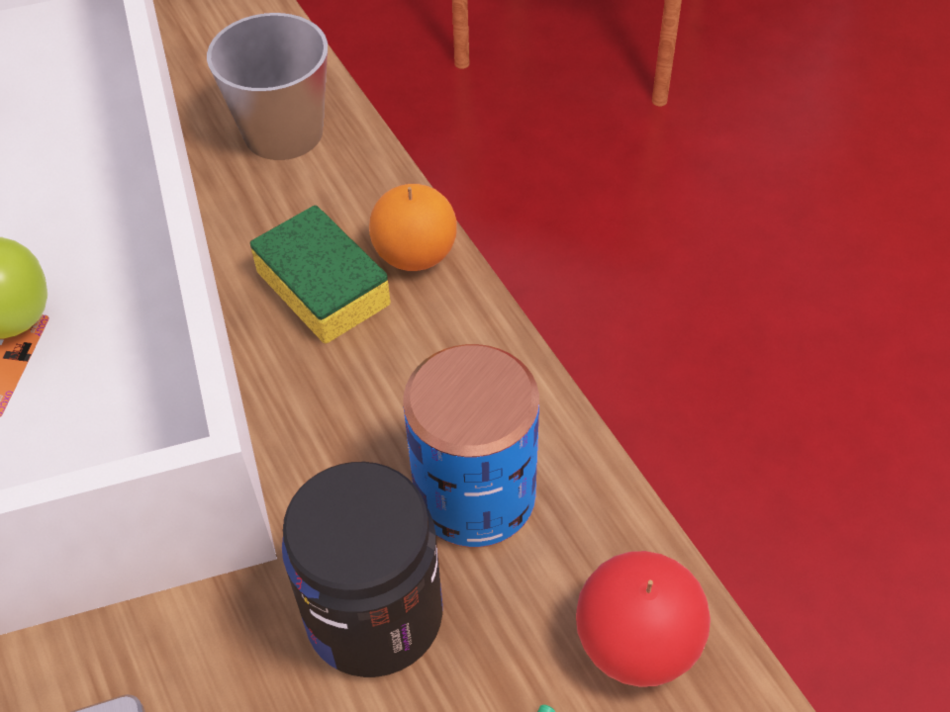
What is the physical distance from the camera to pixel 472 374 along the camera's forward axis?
0.648 meters

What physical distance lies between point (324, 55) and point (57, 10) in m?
0.308

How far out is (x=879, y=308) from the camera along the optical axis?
6.148 feet

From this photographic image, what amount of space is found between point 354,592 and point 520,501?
0.139 m

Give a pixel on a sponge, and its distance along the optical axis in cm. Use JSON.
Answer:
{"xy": [321, 273], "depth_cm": 79.6}

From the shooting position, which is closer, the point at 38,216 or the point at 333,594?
the point at 333,594

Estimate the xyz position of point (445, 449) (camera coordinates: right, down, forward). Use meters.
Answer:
(-0.015, 0.049, 0.623)

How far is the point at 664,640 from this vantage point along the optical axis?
23.96 inches

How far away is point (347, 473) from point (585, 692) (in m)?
0.183

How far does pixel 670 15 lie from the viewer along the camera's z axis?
2005 millimetres

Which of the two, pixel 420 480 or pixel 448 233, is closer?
pixel 420 480

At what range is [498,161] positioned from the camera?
6.850 ft

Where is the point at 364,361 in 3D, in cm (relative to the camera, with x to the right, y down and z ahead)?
(-7.4, 0.4, 79.2)

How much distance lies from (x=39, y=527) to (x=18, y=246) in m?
0.245

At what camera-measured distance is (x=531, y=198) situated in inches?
80.03

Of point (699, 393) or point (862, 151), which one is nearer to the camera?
point (699, 393)

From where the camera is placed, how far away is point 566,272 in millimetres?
1931

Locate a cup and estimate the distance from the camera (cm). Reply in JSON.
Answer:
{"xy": [267, 64], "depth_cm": 91.4}

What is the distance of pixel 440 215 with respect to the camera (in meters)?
0.804
